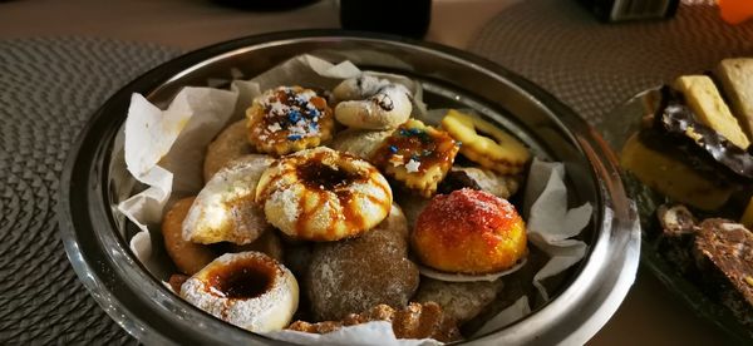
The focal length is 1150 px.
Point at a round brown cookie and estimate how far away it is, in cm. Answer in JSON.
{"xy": [363, 271], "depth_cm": 44.8}
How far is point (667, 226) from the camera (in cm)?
49.4
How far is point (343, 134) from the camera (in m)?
0.515
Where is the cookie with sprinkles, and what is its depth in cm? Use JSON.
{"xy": [417, 156], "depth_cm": 48.9}
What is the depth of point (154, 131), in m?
0.499
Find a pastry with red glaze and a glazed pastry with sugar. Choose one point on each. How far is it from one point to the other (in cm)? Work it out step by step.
Pastry with red glaze: at (469, 233), depth ≈ 45.5 cm
Glazed pastry with sugar: at (323, 194), depth ≈ 45.5 cm
Offset across the image ≈ 6.0 cm
Depth offset = 45.5 - 45.5 = 0.0 cm
Distance = √(offset across the image² + depth offset²) = √(6.0² + 0.0²) = 6.0 cm
